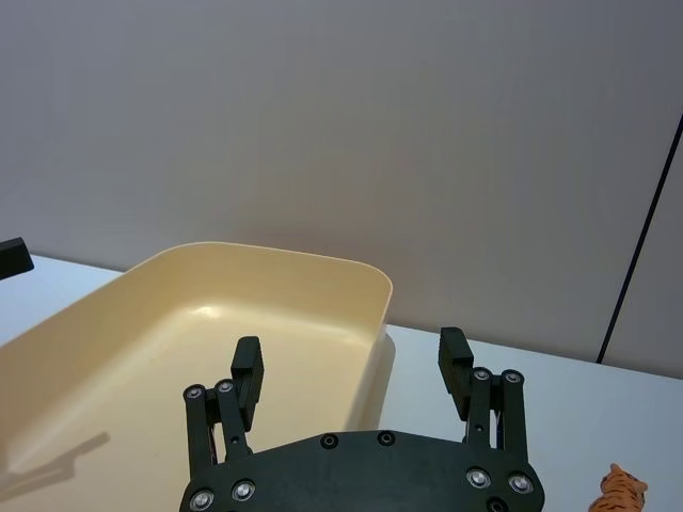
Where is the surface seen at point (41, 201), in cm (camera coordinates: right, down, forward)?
(-38.6, -7.0, 52.9)

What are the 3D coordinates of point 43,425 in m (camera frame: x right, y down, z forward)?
(-0.227, 0.128, 0.313)

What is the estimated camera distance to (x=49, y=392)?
0.32 metres

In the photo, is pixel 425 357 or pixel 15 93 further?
pixel 15 93

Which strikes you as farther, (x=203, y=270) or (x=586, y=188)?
(x=203, y=270)

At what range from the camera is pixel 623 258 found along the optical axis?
385 millimetres

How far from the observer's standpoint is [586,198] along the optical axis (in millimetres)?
372

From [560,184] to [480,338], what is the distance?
0.18 metres

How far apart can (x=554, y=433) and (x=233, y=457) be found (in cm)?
31.3

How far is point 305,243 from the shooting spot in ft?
1.51

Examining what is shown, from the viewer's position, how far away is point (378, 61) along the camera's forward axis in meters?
0.37

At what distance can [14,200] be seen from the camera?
21.22 inches

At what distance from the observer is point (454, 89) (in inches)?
14.23

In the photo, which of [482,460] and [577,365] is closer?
[482,460]

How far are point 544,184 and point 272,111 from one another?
26.4 cm

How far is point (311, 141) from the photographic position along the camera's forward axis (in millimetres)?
412

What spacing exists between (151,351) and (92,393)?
6.4 cm
